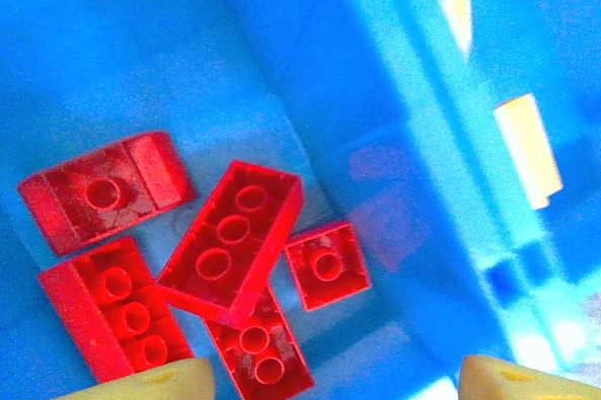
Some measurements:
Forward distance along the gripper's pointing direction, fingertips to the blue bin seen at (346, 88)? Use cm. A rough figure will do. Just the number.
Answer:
5
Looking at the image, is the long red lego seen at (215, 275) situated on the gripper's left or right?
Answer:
left
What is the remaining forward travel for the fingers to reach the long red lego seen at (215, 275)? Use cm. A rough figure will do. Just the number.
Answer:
5
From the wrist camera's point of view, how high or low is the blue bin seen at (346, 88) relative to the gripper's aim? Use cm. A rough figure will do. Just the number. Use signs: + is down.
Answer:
-6
